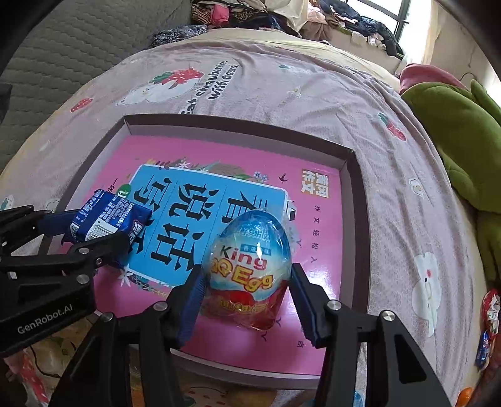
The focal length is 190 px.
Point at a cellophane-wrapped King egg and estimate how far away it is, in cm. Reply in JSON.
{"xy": [247, 262], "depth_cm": 9.6}
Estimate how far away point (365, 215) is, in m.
0.146
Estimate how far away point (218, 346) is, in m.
0.117
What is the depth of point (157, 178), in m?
0.183
